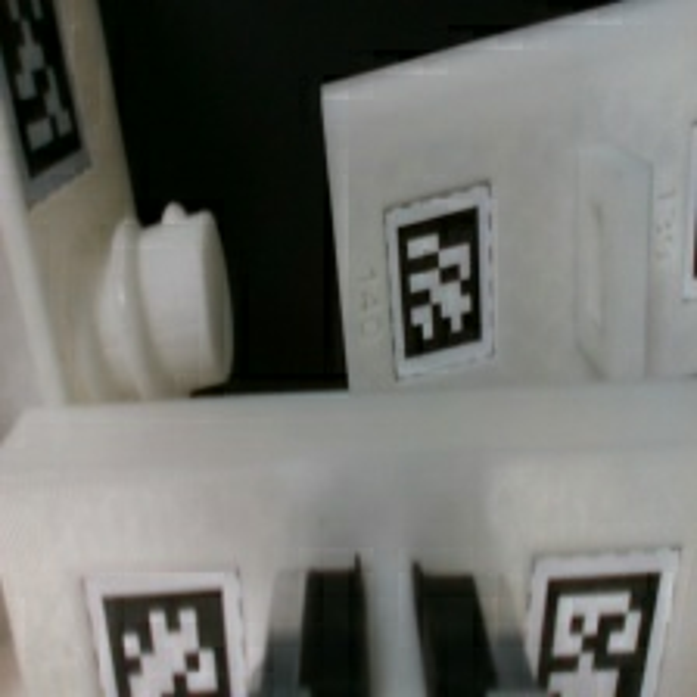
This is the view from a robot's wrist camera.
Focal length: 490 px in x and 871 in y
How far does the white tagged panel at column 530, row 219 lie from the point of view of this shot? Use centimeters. About 12.0 cm
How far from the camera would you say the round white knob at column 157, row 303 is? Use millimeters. About 92 mm
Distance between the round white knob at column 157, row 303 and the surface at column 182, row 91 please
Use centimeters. About 4.3 cm
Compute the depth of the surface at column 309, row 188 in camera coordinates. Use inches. About 5.0 in
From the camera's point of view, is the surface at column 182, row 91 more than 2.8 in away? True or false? True
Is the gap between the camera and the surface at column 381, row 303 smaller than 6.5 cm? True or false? False
